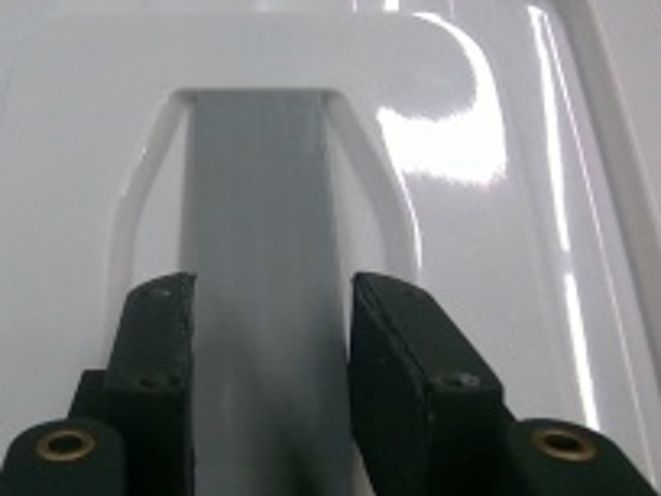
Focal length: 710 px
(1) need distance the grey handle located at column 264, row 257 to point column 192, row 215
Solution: Around 0.5 inches
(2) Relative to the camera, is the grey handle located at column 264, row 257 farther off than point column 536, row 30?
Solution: No
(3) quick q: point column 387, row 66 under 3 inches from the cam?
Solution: No
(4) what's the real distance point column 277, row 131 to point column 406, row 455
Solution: Around 2.6 inches
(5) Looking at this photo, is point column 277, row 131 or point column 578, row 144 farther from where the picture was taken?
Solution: Point column 578, row 144
